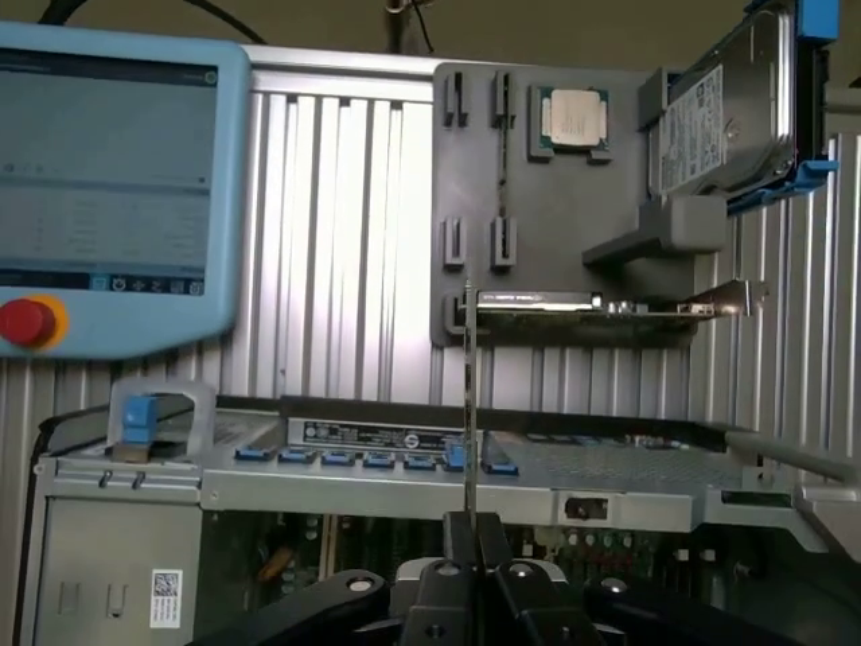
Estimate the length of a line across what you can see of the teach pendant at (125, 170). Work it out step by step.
Real span ≈ 22.4 cm
Edges: (125, 34), (125, 357)
Span in the image = 357 - 34 = 323 px
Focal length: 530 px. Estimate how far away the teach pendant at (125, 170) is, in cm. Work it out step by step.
Distance = focal length × real span / span in the image = 530 × 22.4 / 323 = 36.8 cm
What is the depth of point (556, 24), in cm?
129.4
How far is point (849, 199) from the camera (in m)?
0.434
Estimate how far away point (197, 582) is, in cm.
23.5
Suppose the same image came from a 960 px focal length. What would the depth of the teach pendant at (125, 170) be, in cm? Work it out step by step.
Distance = focal length × real span / span in the image = 960 × 22.4 / 323 = 66.6 cm
